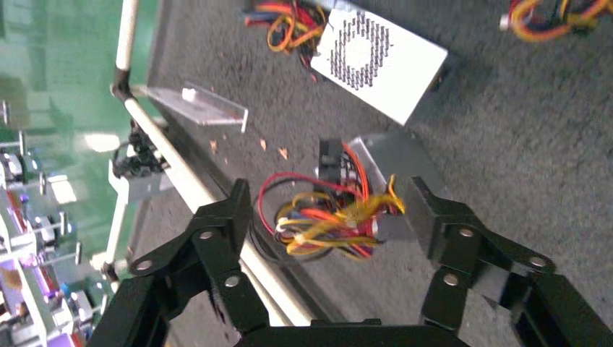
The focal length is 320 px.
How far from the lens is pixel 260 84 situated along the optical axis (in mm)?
599

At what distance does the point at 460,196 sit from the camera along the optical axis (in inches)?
15.91

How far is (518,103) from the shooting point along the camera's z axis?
1.125 ft

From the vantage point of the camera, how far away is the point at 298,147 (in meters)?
0.57

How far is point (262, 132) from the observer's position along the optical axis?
62.3 cm

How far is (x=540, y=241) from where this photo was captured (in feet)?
1.18

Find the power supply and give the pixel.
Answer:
[340, 210]

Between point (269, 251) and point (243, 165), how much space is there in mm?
191

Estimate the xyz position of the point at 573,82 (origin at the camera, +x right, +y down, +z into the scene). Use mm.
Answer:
(266, -95, 311)

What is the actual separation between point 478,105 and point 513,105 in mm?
35

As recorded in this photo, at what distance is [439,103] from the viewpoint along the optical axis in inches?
15.49

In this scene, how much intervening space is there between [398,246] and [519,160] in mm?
201

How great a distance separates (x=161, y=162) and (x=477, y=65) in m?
0.66

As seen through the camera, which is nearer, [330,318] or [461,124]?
[461,124]

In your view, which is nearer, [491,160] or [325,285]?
[491,160]

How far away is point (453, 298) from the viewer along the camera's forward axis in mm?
86

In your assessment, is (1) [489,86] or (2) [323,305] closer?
(1) [489,86]

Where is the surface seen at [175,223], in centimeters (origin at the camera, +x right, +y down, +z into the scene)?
(-39.1, 13.6, 93.1)
